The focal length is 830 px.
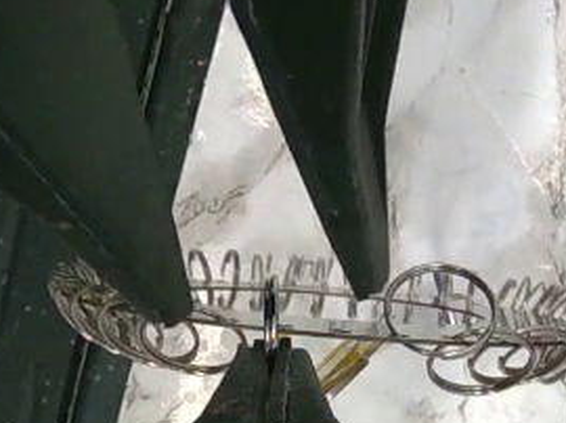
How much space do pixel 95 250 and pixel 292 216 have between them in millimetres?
255

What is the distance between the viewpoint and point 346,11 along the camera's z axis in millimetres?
96

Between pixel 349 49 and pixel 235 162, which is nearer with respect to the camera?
pixel 349 49

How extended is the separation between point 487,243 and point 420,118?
0.064 m

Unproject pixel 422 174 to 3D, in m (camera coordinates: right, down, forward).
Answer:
(0.063, -0.016, 0.373)

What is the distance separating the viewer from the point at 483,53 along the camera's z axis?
1.203 feet

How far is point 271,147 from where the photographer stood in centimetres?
38.5

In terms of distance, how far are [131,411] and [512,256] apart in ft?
0.648

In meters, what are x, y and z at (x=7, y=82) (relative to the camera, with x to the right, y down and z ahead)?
(-0.036, -0.017, 0.111)

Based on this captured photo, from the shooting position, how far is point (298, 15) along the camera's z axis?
0.317 ft

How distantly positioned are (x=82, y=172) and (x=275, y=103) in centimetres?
3.5

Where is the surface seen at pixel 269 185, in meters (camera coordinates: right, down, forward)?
(-0.006, -0.012, 0.386)

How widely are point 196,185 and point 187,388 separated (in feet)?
0.322

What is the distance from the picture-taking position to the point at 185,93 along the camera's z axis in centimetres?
39.6

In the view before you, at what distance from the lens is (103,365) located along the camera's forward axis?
408 mm

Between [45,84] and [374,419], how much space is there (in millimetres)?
294

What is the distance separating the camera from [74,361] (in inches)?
16.15

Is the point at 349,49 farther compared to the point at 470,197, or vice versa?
the point at 470,197

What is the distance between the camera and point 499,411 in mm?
369

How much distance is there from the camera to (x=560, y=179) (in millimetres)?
362
